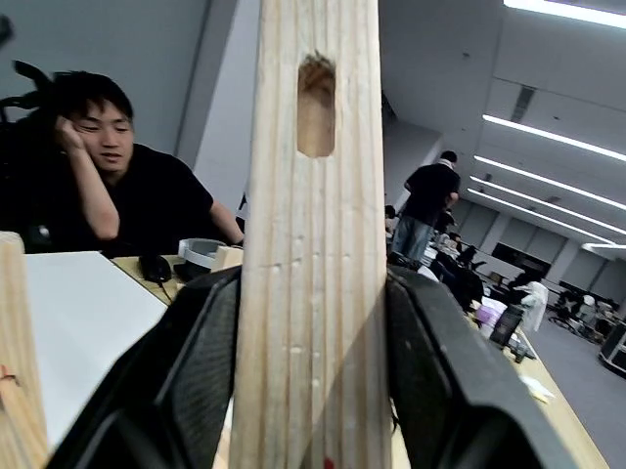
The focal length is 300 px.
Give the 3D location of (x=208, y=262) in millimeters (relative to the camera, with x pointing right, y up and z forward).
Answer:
(-250, -25, 713)

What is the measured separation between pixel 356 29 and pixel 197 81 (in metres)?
1.72

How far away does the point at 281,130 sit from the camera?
8.7 cm

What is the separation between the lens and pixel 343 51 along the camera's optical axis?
0.301 feet

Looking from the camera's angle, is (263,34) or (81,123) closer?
(263,34)

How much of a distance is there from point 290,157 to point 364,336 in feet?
0.18

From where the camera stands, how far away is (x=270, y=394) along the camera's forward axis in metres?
0.07

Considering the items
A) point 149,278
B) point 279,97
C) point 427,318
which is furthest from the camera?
point 149,278

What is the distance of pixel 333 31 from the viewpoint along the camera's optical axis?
0.09m

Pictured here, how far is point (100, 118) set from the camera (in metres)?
0.78

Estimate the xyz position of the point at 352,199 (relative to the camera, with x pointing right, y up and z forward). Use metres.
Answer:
(0.011, 0.015, 0.085)

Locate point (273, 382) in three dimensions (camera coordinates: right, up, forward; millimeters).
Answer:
(-10, -33, 75)

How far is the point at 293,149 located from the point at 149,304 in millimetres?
573

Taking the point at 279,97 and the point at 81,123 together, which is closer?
the point at 279,97

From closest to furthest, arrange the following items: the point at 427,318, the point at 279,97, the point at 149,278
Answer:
the point at 427,318
the point at 279,97
the point at 149,278

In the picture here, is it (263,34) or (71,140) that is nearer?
(263,34)

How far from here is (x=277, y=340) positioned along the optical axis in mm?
77

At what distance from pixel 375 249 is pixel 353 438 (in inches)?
1.88

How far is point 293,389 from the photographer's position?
7.5cm

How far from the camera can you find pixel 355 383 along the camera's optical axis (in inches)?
2.95

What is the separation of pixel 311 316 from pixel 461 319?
0.116 ft

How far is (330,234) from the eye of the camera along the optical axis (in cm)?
8.3
